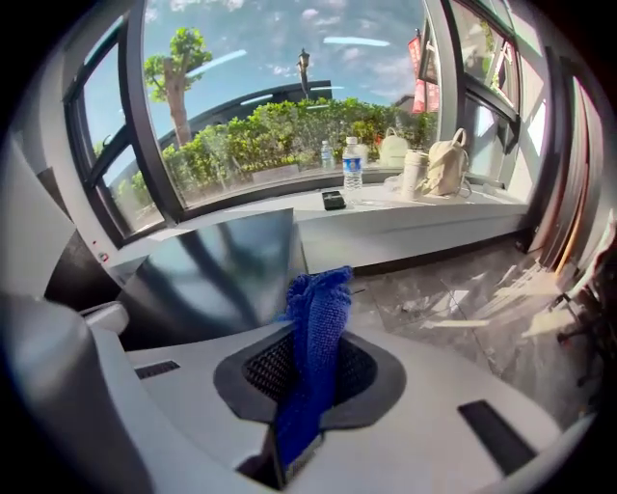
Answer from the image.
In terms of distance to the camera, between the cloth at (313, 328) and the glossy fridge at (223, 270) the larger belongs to the glossy fridge.
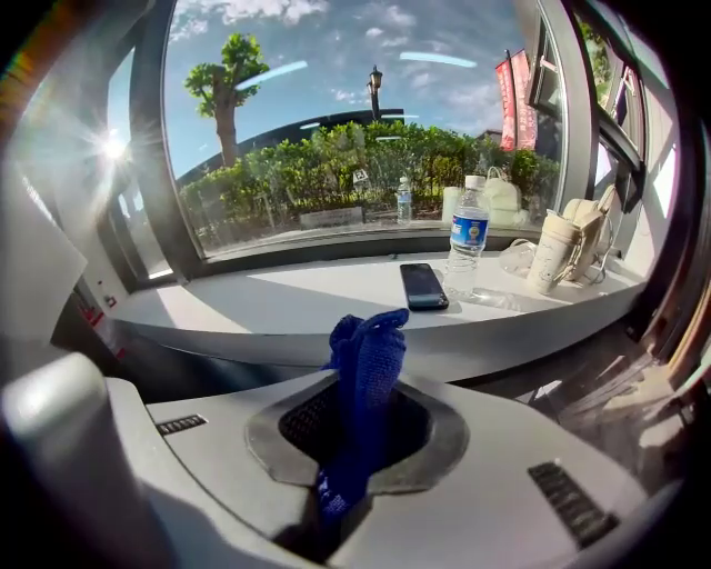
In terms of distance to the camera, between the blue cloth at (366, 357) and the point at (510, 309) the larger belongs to the point at (510, 309).
